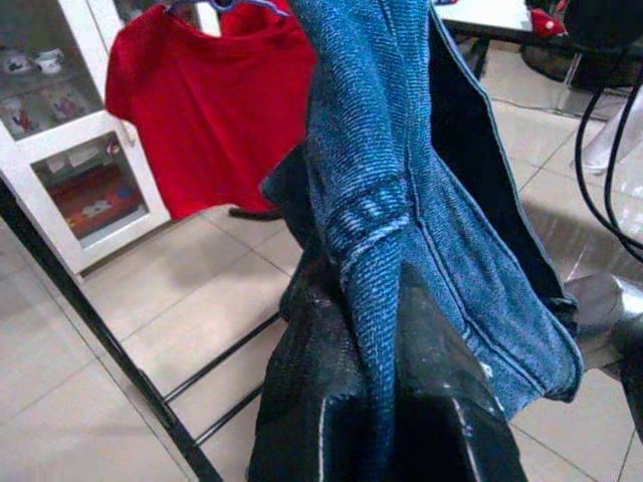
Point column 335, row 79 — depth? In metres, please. 0.080 m
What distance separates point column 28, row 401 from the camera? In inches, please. 38.1 in
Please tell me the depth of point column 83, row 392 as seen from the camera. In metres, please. 0.980 m
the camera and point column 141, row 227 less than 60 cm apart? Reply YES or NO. NO
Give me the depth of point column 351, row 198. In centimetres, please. 7.1 cm
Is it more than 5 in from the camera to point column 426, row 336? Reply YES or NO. NO
